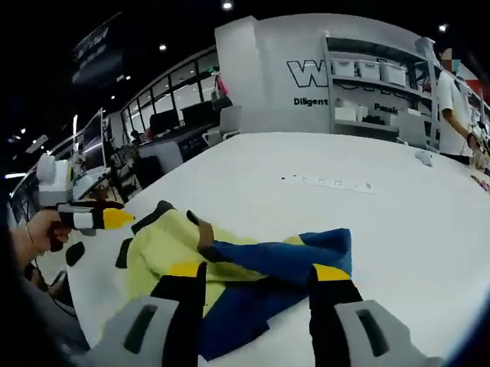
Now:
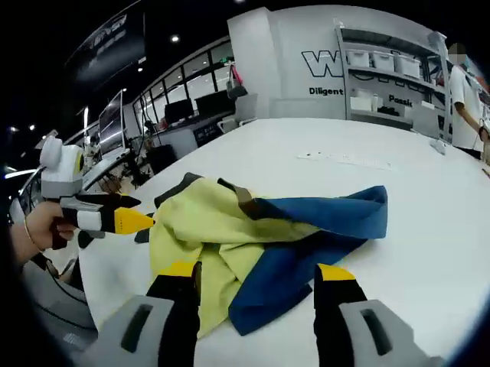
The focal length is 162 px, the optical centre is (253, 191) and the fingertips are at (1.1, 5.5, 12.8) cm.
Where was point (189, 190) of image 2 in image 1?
[161, 221]
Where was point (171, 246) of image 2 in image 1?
[146, 275]
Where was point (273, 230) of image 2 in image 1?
[233, 271]
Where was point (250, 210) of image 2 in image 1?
[208, 255]
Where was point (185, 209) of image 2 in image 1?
[157, 241]
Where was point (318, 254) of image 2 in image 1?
[274, 296]
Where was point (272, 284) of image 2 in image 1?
[233, 319]
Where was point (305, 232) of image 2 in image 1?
[262, 275]
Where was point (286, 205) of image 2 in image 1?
[241, 251]
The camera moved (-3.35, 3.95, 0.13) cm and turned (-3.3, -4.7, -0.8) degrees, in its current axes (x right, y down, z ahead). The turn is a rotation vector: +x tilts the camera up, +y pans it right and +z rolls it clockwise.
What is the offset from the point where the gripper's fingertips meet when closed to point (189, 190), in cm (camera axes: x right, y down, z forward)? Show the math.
Same point in image 1: (161, 221)
Lens distortion: too large to triangulate
Depth by eye ≈ 27.4 cm
Right of the camera ≈ -11.6 cm
Down from the camera ≈ -0.1 cm
From the fingertips = (right, down, depth) - fingertips = (-11.6, -0.1, 27.4) - (1.1, 5.5, 12.8) = (-12.7, -5.6, 14.6) cm
If I closed now, would that point be between the fingertips? no
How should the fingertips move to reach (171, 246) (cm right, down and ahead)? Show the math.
Same point in image 1: (146, 275)
Lens distortion: too large to triangulate
Depth by eye ≈ 21.6 cm
Right of the camera ≈ -12.8 cm
Down from the camera ≈ 8.5 cm
From the fingertips = (right, down, depth) - fingertips = (-12.8, 8.5, 21.6) - (1.1, 5.5, 12.8) = (-13.9, 3.0, 8.8) cm
If I closed now, would that point be between the fingertips? no
